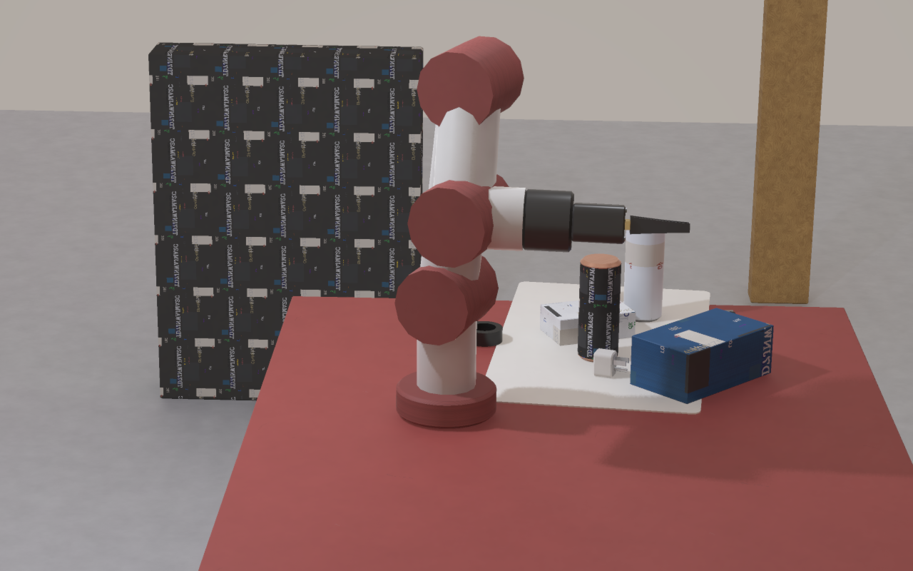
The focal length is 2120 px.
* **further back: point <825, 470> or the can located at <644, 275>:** can located at <644, 275>
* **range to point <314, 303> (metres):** 3.0
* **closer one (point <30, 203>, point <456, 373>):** point <456, 373>
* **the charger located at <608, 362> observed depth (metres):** 2.7
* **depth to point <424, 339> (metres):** 2.5
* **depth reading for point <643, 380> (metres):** 2.7
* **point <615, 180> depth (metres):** 6.5
